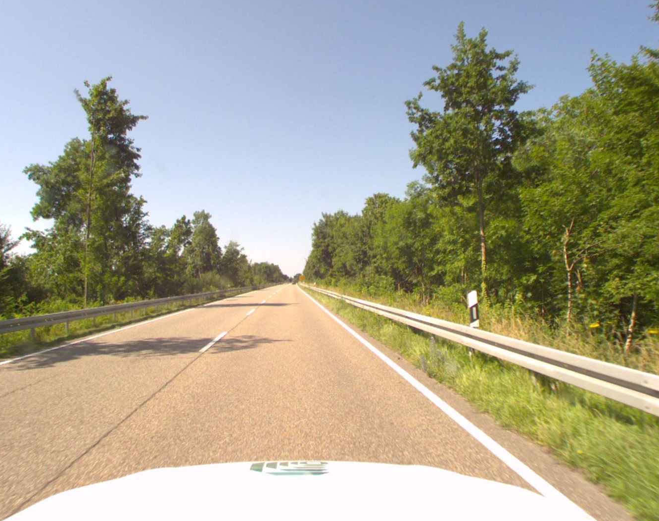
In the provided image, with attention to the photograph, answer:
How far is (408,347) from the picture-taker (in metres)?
9.48

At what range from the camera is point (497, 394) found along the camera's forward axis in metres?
5.61

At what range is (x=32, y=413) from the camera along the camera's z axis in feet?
17.3

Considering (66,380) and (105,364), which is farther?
(105,364)

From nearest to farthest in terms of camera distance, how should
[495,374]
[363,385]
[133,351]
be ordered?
1. [495,374]
2. [363,385]
3. [133,351]

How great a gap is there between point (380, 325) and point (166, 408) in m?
7.99

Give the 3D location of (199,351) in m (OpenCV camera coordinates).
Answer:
(-2.91, 1.98, 10.27)

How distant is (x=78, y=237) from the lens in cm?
3359

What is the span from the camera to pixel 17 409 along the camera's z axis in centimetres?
545

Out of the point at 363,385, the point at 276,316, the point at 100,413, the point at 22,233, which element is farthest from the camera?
the point at 22,233

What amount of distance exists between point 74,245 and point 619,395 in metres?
35.8

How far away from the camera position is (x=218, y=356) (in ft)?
31.4

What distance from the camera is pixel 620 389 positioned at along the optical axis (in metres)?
4.24

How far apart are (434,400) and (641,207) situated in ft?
35.4

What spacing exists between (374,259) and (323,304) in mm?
13420

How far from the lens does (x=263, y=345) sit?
11.2 m

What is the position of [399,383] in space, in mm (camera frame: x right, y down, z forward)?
(974, 1756, 6997)

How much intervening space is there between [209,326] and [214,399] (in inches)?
417

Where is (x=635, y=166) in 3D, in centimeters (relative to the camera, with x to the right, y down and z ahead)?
(864, -261, 1478)

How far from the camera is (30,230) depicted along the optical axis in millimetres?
33302

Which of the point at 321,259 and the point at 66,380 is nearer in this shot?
the point at 66,380

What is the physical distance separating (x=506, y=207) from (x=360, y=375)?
14457mm

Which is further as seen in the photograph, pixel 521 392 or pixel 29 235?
pixel 29 235
